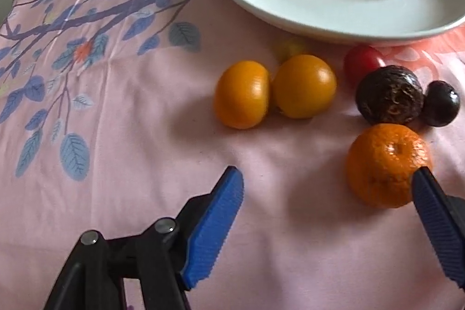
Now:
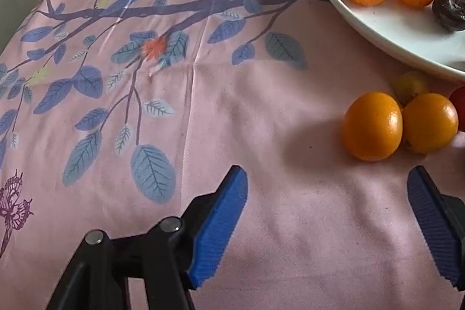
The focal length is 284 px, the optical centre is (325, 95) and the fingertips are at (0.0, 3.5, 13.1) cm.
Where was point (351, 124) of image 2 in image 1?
[219, 95]
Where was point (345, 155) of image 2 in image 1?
[222, 125]
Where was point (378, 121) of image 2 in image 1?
[241, 89]
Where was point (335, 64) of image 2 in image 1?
[226, 43]
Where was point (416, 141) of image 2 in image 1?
[285, 105]
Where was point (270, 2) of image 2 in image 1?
out of view
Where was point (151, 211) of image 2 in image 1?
[72, 188]
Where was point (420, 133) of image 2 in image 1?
[286, 96]
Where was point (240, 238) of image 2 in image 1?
[133, 207]
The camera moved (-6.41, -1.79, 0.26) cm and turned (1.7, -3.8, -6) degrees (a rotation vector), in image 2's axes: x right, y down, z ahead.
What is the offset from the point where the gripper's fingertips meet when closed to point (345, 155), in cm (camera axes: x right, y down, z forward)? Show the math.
In image 1: (222, 125)
Lens distortion: small
With the camera's turn undone = (222, 125) rotated by (-1.7, 3.8, 6) degrees = (240, 123)
Shift in x = 240 - 345 = -105 px
Pixels from centre = 240 - 325 = -85 px
Depth = (focal length × move right - pixels from centre × move ahead) / shift = (284 × (-6.41) - (-85) × 0.26) / (-105) = (-1820.44 - (-22.1)) / (-105) = -1798.34 / (-105) = 17.1 cm
Right of the camera = (x - centre x) × depth / focal length = (345 - 325) × 17.1 / 284 = 1.2 cm
Down from the camera = (y - centre y) × depth / focal length = (155 - 95) × 17.1 / 284 = 3.6 cm
From the fingertips = (right, down, depth) - fingertips = (1.2, 3.6, 17.1) - (0.0, 3.5, 13.1) = (1.2, 0.1, 4.0) cm
Between the fingers? no
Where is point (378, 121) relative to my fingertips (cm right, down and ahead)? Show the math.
In image 1: (241, 89)
Lens distortion: small
With the camera's turn undone = (241, 89) rotated by (-1.7, 3.8, 6) degrees = (262, 90)
Shift in x = 262 - 378 = -116 px
Pixels from centre = 262 - 325 = -63 px
Depth = (focal length × move right - pixels from centre × move ahead) / shift = (284 × (-6.41) - (-63) × 0.26) / (-116) = (-1820.44 - (-16.38)) / (-116) = -1804.06 / (-116) = 15.6 cm
Right of the camera = (x - centre x) × depth / focal length = (378 - 325) × 15.6 / 284 = 2.9 cm
Down from the camera = (y - centre y) × depth / focal length = (121 - 95) × 15.6 / 284 = 1.4 cm
From the fingertips = (right, down, depth) - fingertips = (2.9, 1.4, 15.6) - (0.0, 3.5, 13.1) = (2.9, -2.1, 2.5) cm
Between the fingers? no
